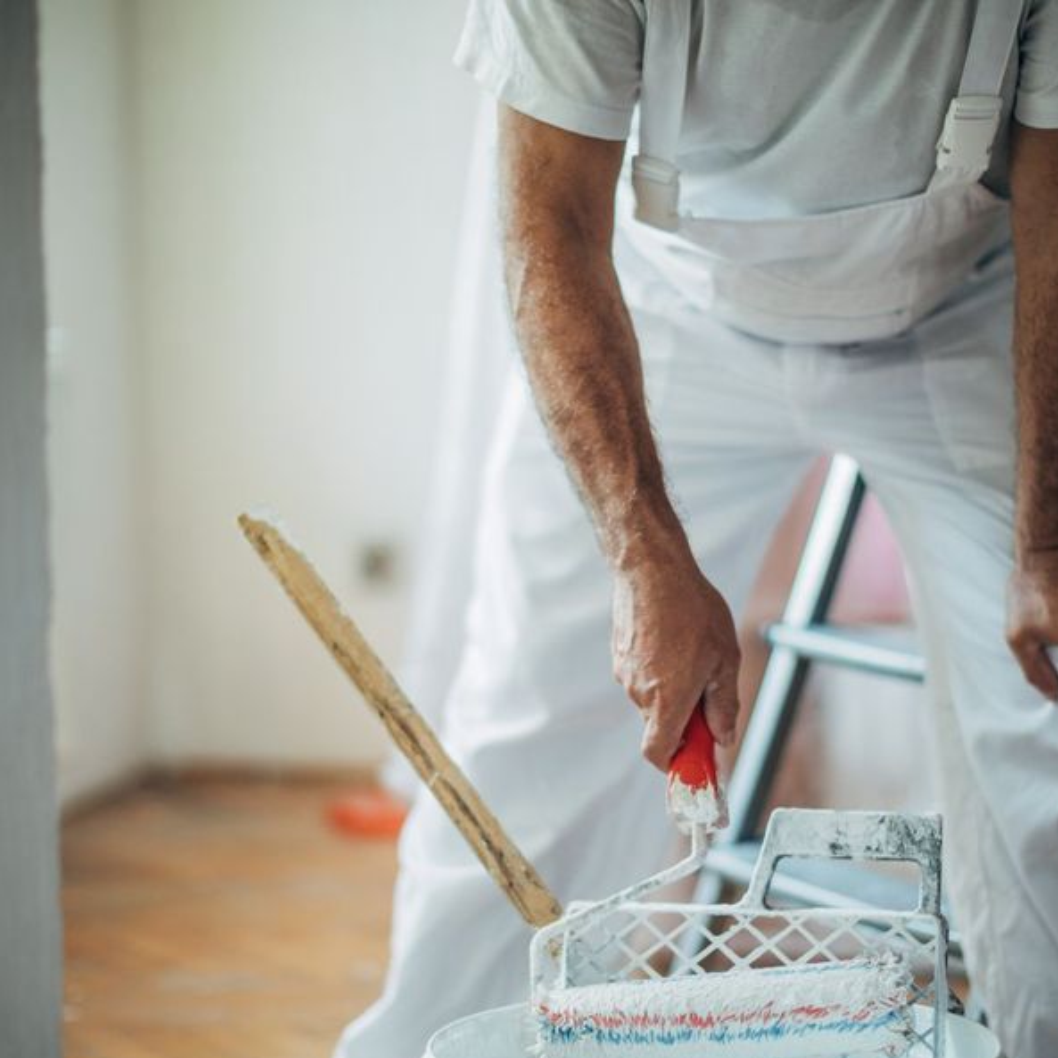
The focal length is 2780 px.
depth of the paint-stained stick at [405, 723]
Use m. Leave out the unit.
1.88
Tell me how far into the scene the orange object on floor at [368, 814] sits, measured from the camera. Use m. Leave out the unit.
3.91
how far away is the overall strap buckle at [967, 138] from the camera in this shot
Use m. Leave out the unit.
1.98
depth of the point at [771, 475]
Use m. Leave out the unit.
2.30
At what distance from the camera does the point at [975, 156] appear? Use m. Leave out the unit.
1.99
